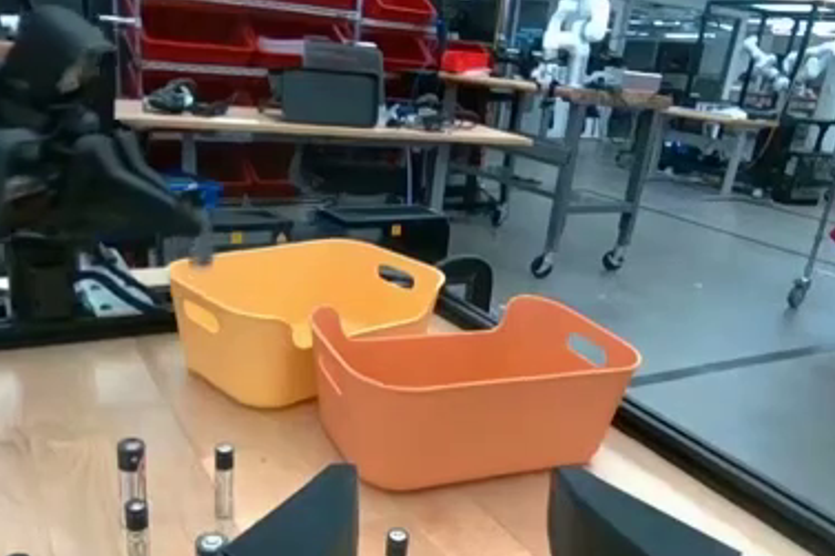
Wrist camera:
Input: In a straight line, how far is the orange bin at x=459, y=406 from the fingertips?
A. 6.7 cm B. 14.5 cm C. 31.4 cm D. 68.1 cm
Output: C
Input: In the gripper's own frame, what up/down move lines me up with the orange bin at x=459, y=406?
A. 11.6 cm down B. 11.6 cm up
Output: A
